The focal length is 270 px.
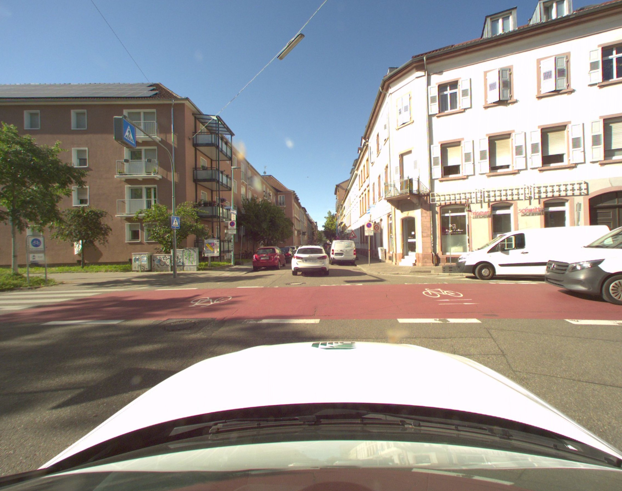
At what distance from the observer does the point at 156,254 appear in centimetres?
2056

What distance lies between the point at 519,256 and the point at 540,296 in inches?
137

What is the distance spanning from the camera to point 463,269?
1009 cm

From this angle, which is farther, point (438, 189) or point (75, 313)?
point (438, 189)

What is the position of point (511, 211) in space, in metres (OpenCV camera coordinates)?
(10.88, -1.81, 13.58)

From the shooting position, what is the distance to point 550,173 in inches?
498

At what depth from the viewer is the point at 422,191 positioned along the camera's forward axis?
15.3 m

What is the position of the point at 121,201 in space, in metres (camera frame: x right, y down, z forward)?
(-13.76, -3.20, 20.63)

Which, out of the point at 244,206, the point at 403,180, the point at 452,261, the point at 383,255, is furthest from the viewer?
the point at 244,206

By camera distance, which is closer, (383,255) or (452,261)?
(452,261)

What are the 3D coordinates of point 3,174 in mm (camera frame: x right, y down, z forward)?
(-12495, -2889, 11828)

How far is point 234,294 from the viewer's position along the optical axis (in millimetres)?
8291

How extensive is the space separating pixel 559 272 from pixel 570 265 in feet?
1.12

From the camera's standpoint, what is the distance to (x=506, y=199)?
1351 centimetres

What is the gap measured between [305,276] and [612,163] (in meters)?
15.5

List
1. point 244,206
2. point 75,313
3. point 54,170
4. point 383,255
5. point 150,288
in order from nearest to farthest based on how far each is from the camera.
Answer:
point 75,313, point 150,288, point 54,170, point 383,255, point 244,206

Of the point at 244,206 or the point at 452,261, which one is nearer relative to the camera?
the point at 452,261

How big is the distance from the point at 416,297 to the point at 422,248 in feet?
31.3

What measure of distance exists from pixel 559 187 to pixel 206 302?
54.5 feet

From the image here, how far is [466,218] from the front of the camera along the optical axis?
1441cm

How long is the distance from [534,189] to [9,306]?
20.6 meters

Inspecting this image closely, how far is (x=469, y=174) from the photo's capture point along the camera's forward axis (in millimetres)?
14259

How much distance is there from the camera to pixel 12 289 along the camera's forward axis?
1151 cm
